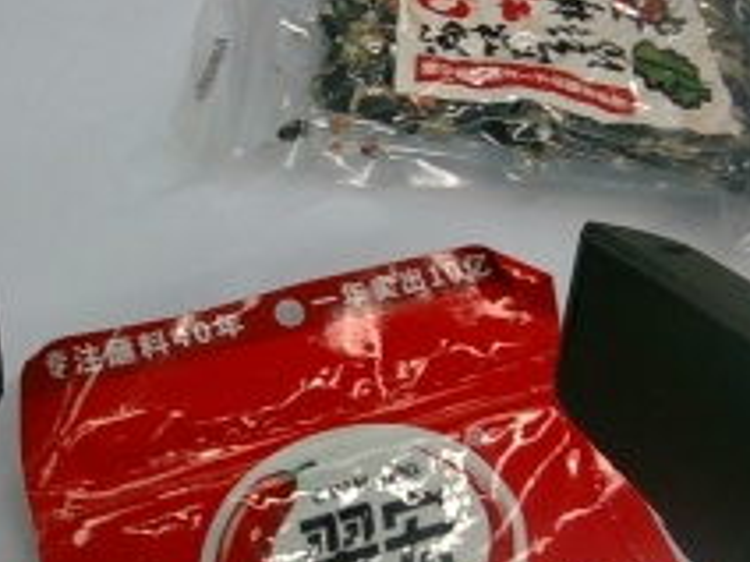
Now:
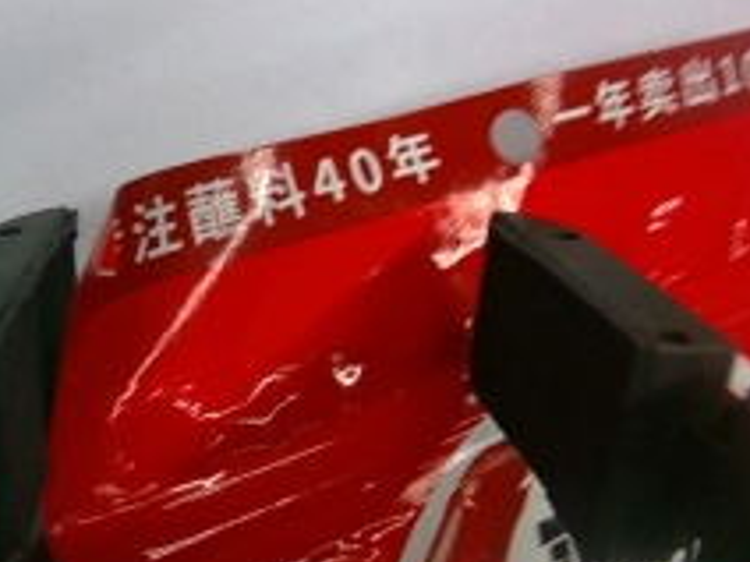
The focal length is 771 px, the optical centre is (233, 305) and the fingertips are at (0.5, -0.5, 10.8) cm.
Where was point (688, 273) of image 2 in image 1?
[409, 388]
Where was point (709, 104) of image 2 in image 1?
[421, 292]
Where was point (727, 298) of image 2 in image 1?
[438, 404]
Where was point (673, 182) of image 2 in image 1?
[398, 336]
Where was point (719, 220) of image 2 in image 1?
[432, 358]
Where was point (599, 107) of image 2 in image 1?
[344, 296]
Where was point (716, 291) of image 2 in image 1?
[430, 400]
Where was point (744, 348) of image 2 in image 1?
[450, 434]
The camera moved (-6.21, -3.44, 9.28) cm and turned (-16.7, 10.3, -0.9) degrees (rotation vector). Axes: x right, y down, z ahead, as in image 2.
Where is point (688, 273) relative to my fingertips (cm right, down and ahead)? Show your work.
In image 1: (409, 388)
Lens distortion: small
Without the rotation = (409, 388) rotated by (16.7, -10.3, 0.9) degrees = (268, 163)
Shift in x = 268 − 688 = -420 px
Pixels from centre = 268 − 233 = 35 px
Depth = (focal length × move right − pixels from centre × move ahead) ÷ shift = (771 × (-6.21) − 35 × 9.28) ÷ (-420) = (-4787.91 − 324.8) ÷ (-420) = -5112.71 ÷ (-420) = 12.2 cm
Right of the camera = (x − centre x) × depth ÷ focal length = (688 − 233) × 12.2 ÷ 771 = 7.2 cm
Down from the camera = (y − centre y) × depth ÷ focal length = (273 − 305) × 12.2 ÷ 771 = -0.5 cm
Offset = (right, down, depth) − fingertips = (7.2, -0.5, 12.2) − (0.5, -0.5, 10.8) = (6.7, 0.0, 1.4) cm
Between the fingers? no
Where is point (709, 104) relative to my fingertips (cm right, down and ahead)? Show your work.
In image 1: (421, 292)
Lens distortion: small
Without the rotation = (421, 292) rotated by (16.7, -10.3, 0.9) degrees = (285, 64)
Shift in x = 285 − 709 = -424 px
Pixels from centre = 285 − 233 = 52 px
Depth = (focal length × move right − pixels from centre × move ahead) ÷ shift = (771 × (-6.21) − 52 × 9.28) ÷ (-424) = (-4787.91 − 482.56) ÷ (-424) = -5270.47 ÷ (-424) = 12.4 cm
Right of the camera = (x − centre x) × depth ÷ focal length = (709 − 233) × 12.4 ÷ 771 = 7.7 cm
Down from the camera = (y − centre y) × depth ÷ focal length = (104 − 305) × 12.4 ÷ 771 = -3.2 cm
Offset = (right, down, depth) − fingertips = (7.7, -3.2, 12.4) − (0.5, -0.5, 10.8) = (7.2, -2.7, 1.6) cm
Between the fingers? no
